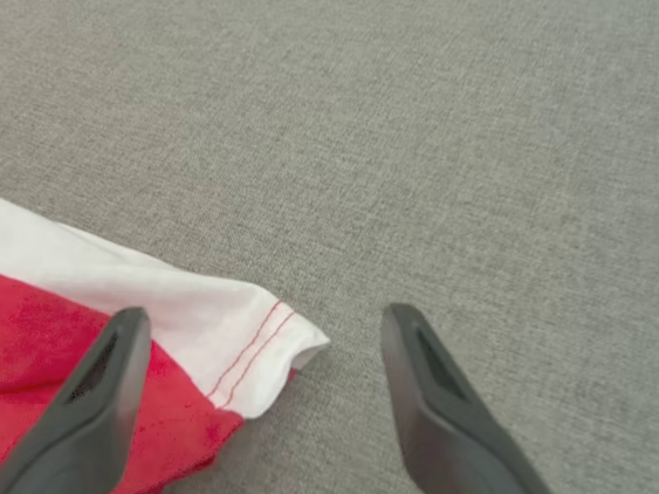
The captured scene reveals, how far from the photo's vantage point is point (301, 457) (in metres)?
0.138

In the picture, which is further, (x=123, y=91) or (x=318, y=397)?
(x=123, y=91)

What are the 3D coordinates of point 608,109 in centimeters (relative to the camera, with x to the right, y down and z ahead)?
(9.3, -4.6, 20.4)

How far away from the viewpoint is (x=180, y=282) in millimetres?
128

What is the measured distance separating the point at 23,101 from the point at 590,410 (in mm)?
222

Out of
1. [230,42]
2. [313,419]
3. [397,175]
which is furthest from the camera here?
[230,42]

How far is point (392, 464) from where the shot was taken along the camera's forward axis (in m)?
0.137

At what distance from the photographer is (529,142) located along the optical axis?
7.66 inches

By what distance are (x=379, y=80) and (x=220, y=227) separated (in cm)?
8.7

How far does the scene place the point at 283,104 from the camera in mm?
210

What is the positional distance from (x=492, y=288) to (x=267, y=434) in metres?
0.071

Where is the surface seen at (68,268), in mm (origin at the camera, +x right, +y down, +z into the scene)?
(-57, 5, 120)

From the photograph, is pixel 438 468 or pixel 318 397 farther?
pixel 318 397

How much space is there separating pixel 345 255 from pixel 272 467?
0.203 ft

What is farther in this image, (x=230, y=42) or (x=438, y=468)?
(x=230, y=42)

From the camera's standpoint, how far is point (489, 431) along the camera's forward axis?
0.080 meters

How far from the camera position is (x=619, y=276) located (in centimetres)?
16.3

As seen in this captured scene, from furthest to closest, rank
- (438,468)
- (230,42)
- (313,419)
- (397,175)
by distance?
(230,42) → (397,175) → (313,419) → (438,468)

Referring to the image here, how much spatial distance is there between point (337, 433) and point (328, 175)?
0.271 ft

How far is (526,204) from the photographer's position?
0.179 m

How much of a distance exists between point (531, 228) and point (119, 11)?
20.9 centimetres

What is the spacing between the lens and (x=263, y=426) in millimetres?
142

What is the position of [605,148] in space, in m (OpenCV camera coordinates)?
(0.087, -0.031, 0.193)
